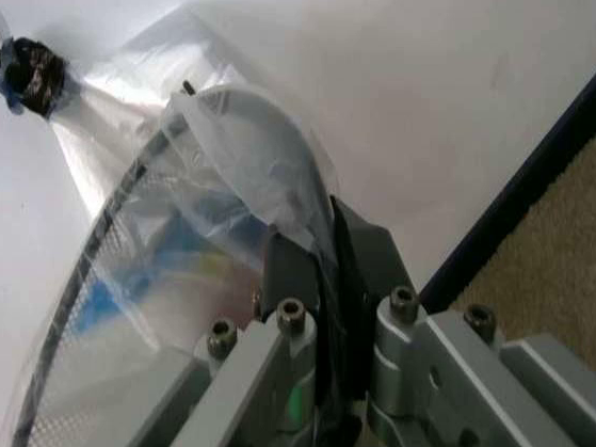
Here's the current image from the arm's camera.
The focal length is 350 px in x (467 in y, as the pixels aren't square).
Give an estimate of the distance between pixel x=537, y=9 and pixel x=253, y=5.
[a] 18.5 cm [b] 33.2 cm [c] 10.3 cm
-> b
Give an estimate of the distance between pixel x=465, y=81 and pixel x=225, y=25.
[a] 13.3 cm [b] 6.1 cm [c] 29.1 cm
-> c
Give an estimate of the distance between pixel x=537, y=56 and pixel x=305, y=180.
[a] 76.9 cm [b] 44.6 cm
-> b
